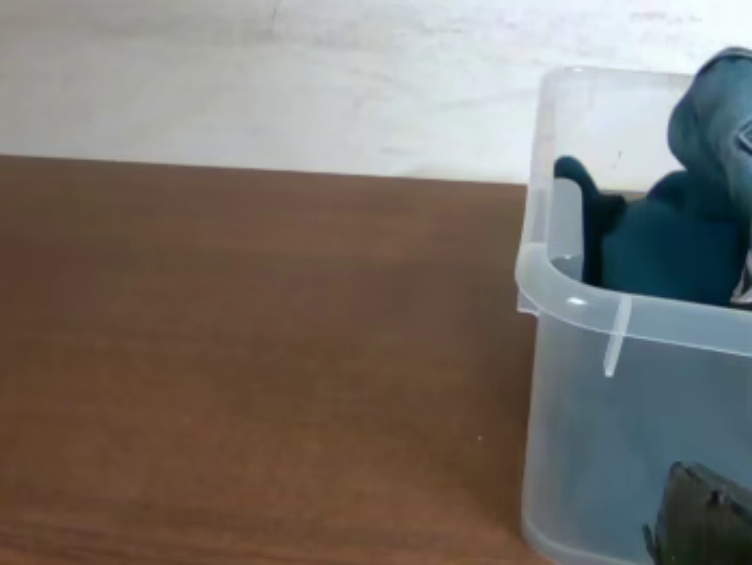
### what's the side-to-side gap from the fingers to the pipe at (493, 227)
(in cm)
Not in view.

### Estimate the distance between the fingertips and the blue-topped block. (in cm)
No blue-topped block visible.

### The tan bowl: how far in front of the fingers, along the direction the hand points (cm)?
Not in view.

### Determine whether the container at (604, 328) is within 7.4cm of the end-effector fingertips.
No.

